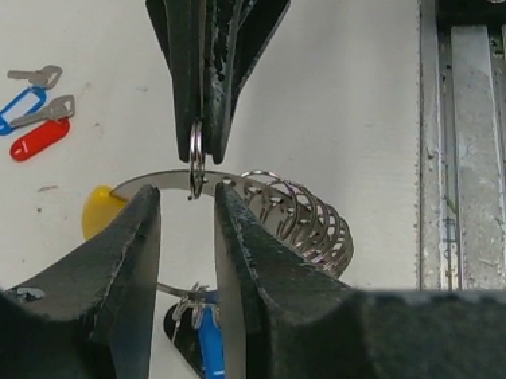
> Do you know how far the fingertips are from the red tag located at (x=49, y=133) in m? A rough figure will do. Answer in JSON.
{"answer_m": 0.26}
> How far sideways must you move the gripper to be aligned with the blue tag located at (x=31, y=100) in m? A rough figure will do. Answer in JSON. Positive means left.
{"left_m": 0.13}
> what is distance of the blue tag located at (x=31, y=100) to the camera
Give it in m. A rough figure will do. Answer in JSON.
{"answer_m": 0.41}
